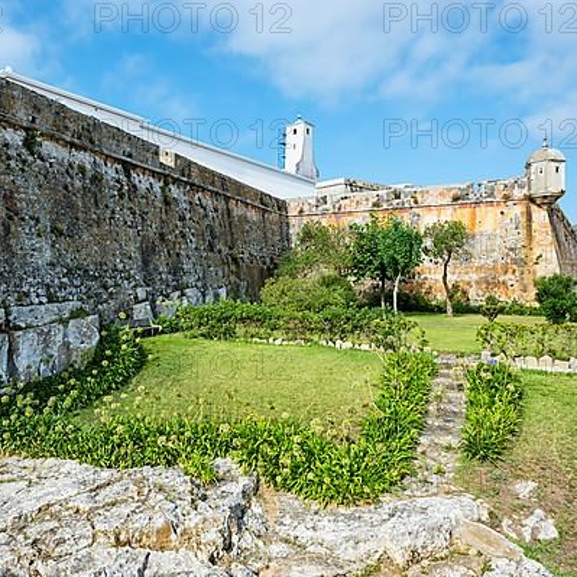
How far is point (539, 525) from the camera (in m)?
4.41
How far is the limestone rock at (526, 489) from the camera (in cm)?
496.5
